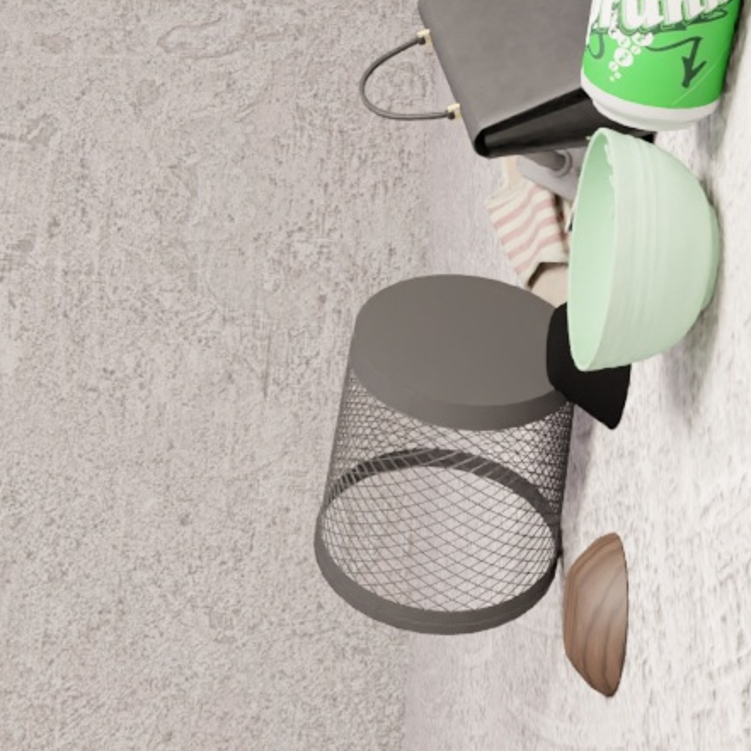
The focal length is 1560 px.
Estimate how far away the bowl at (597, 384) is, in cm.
121.9
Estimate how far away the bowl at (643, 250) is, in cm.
96.5
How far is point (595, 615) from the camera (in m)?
1.144
